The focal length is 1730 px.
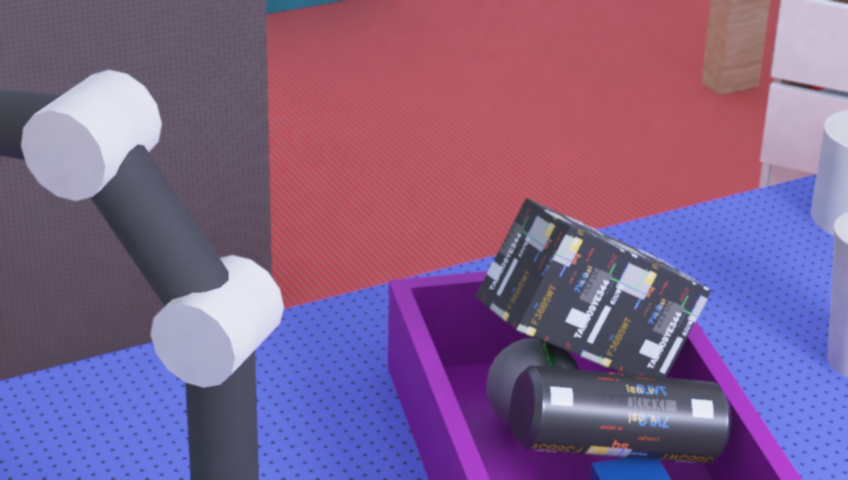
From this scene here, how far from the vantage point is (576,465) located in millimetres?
1178

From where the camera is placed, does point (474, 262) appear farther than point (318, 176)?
No

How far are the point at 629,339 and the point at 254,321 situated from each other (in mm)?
307

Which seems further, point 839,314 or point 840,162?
point 840,162

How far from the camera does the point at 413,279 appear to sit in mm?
1246

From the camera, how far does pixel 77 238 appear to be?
2655mm

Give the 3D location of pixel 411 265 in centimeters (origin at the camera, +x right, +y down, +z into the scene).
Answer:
(-2.2, 4.5, 304.8)

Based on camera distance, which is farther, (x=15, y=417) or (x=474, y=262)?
(x=474, y=262)

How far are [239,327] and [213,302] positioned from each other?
0.020 m

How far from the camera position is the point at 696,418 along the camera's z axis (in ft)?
3.591

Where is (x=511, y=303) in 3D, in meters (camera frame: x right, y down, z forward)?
(0.057, 0.041, 1.130)

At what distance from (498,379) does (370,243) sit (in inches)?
76.36

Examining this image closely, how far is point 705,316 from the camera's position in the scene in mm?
1353

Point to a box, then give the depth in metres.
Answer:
(591, 293), 1.129 metres

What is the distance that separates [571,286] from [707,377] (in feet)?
0.390

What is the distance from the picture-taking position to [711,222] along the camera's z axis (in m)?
1.485

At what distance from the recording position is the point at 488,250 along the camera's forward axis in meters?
3.100

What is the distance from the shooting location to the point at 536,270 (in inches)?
44.10
